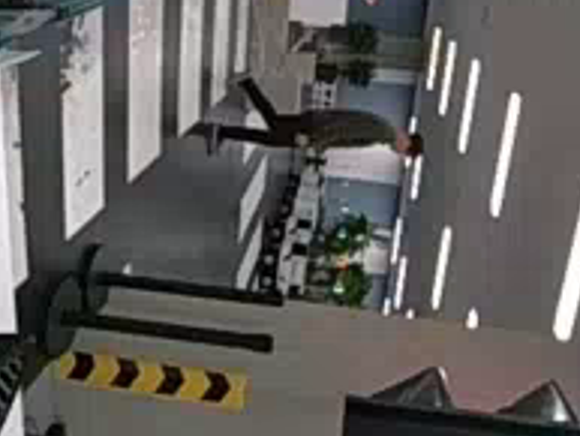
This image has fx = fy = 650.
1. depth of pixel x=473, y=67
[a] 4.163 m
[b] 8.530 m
b
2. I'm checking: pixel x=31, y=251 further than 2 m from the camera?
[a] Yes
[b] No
a
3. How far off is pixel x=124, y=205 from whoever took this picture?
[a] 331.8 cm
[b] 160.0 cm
a
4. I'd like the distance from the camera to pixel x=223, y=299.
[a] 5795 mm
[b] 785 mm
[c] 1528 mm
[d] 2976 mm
d
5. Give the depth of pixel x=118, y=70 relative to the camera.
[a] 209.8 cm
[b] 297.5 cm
b
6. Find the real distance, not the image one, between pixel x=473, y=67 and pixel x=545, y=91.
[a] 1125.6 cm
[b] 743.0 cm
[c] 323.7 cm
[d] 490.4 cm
c
